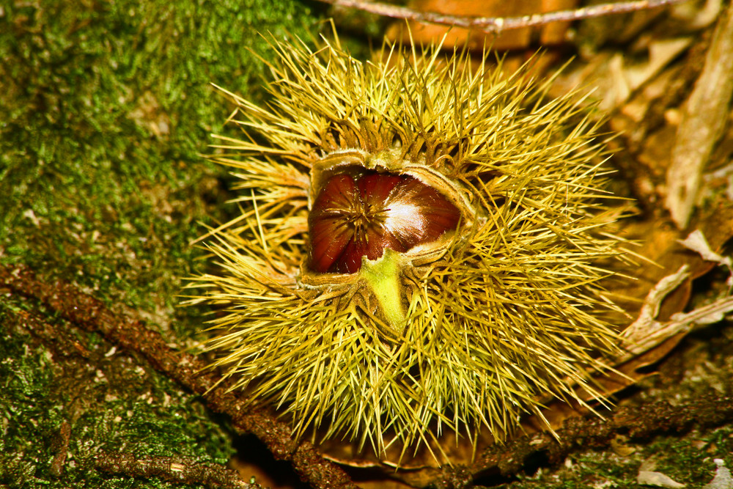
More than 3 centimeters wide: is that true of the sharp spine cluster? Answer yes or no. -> yes
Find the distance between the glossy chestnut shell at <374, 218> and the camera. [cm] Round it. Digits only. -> 11
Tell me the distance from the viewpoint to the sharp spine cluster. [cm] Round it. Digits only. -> 11
